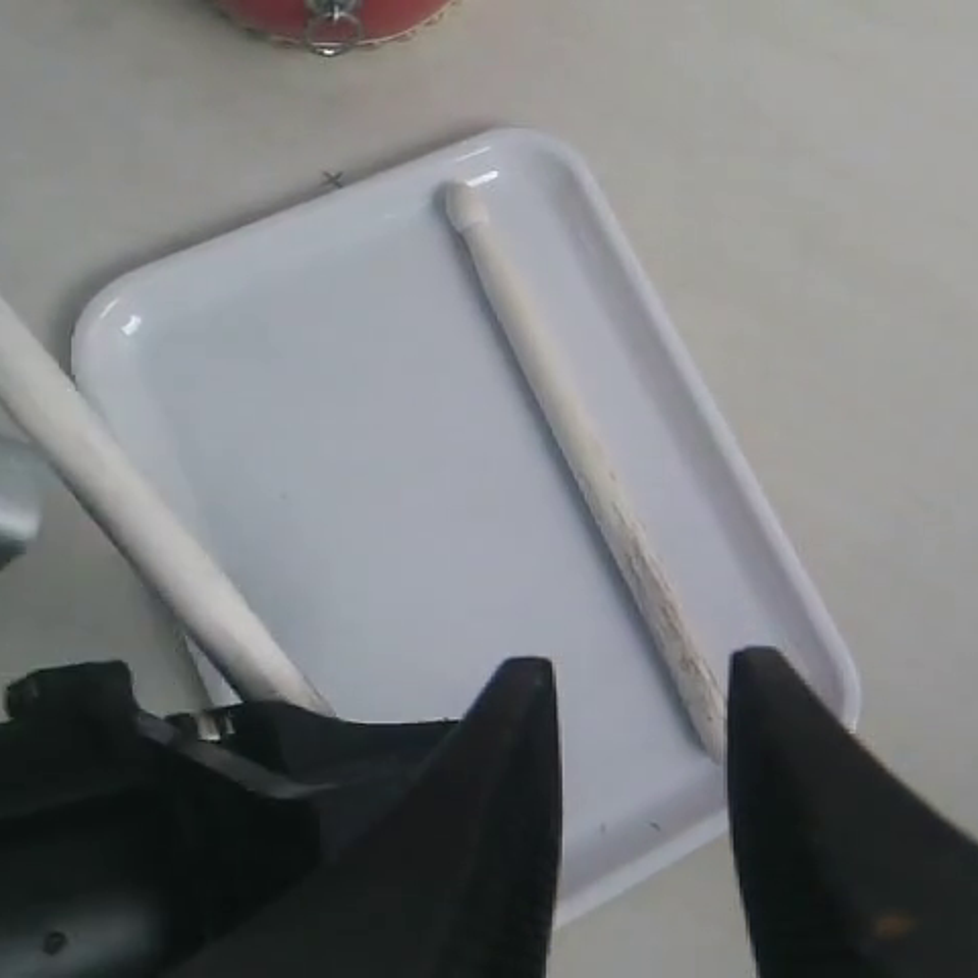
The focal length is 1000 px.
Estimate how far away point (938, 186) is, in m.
0.413
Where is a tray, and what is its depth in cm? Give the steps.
Location: (306, 375)
Edges: (296, 208), (656, 869)
Span in the image = sqrt((656 - 296)^2 + (869 - 208)^2) = 753 px
Real span: about 26.5 cm
Distance from the camera = focal length * real span / span in the image = 1000 * 26.5 / 753 = 35.2 cm
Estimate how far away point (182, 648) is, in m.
0.340
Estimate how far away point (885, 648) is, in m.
0.364
